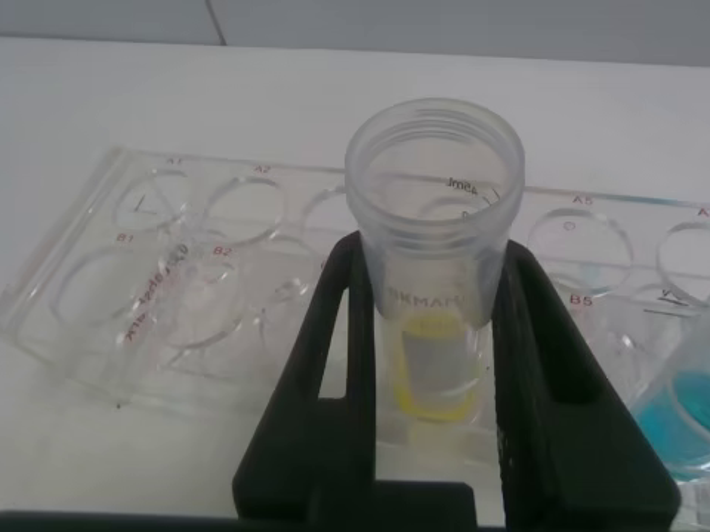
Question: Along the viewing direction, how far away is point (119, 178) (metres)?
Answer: 0.295 metres

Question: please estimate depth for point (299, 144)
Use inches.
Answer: 11.4 inches

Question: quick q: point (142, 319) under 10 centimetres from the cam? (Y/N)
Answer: N

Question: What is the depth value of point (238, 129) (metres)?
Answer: 0.306 metres

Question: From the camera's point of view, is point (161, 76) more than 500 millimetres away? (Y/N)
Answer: N

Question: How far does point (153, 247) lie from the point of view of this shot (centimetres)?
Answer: 26.1 centimetres

